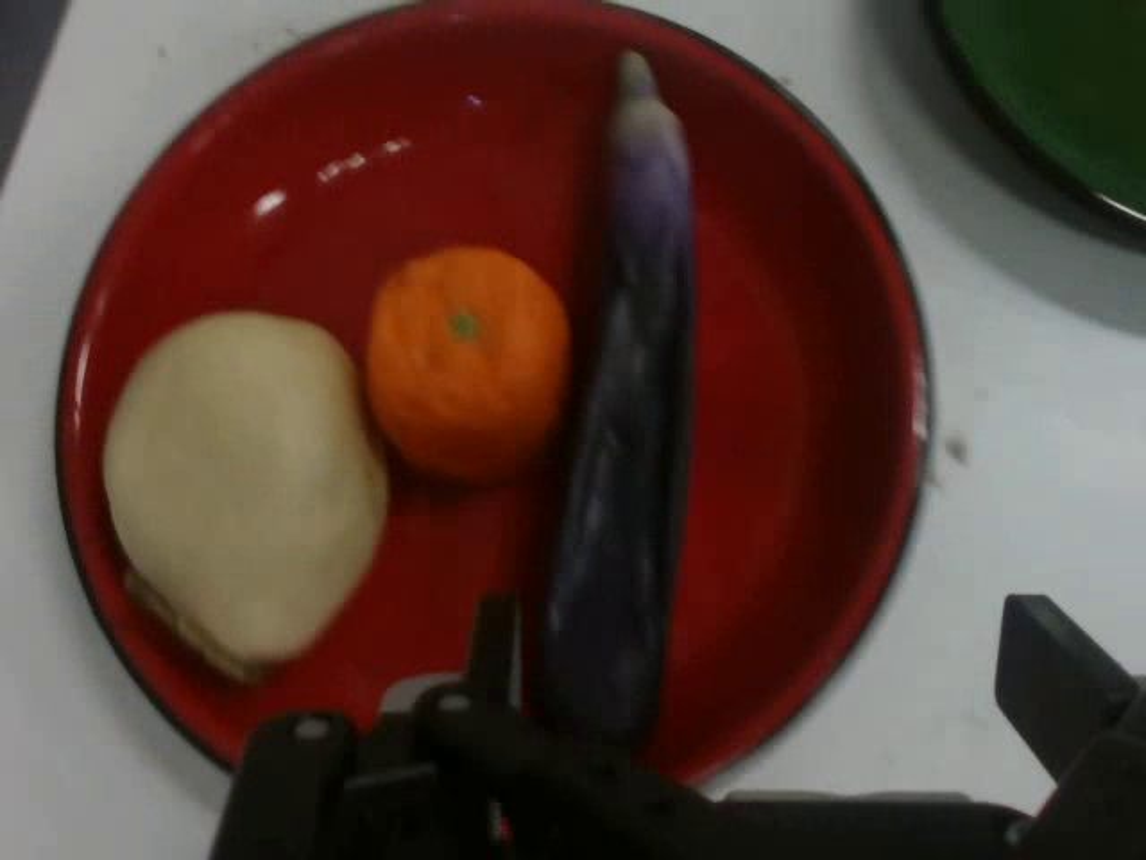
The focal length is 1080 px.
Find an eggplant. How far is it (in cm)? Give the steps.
Location: (627, 484)
Edges: (581, 395), (690, 411)
Size in the image = sqrt((690 - 581)^2 + (411 - 395)^2) = 110 px
Real size ≈ 3.2 cm
Distance = focal length * real size / size in the image = 1080 * 3.2 / 110 = 31.4 cm
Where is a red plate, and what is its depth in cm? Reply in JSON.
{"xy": [790, 271], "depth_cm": 33.4}
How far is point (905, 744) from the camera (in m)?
0.304
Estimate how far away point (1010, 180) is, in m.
0.343
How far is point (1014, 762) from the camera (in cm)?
30.1
